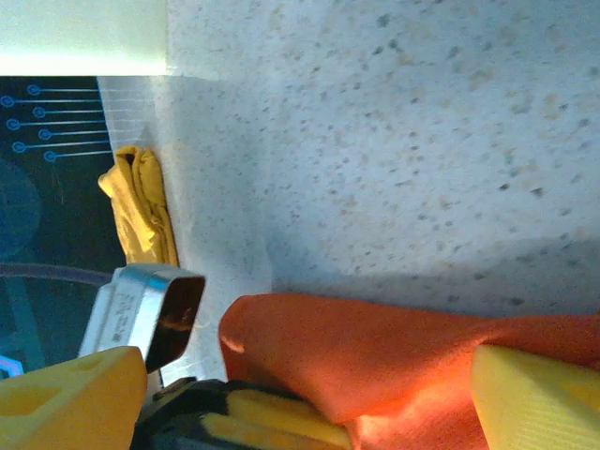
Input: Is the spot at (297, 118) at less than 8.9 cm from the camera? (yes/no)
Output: No
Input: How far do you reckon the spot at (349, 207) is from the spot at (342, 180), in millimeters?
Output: Estimated: 12 mm.
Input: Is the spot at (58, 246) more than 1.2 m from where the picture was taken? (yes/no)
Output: No
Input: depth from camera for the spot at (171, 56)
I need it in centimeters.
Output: That's 28.8 cm.
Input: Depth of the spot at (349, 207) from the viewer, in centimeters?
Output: 15.2 cm, roughly.
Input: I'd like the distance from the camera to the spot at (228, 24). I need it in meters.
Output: The depth is 0.203 m.
